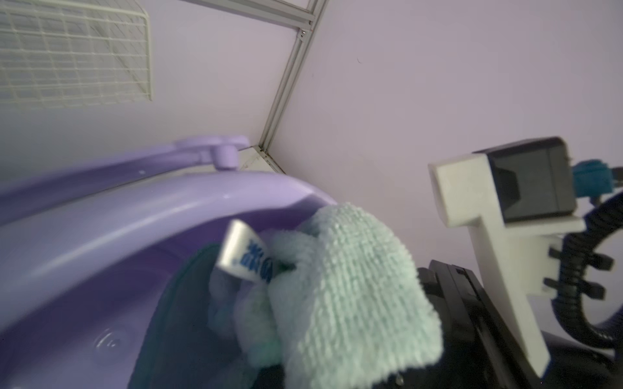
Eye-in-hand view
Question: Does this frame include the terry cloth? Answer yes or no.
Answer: yes

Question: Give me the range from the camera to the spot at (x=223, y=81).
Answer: 51 cm

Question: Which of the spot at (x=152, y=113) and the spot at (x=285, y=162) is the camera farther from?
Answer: the spot at (x=285, y=162)

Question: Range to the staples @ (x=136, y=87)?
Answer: staples not visible

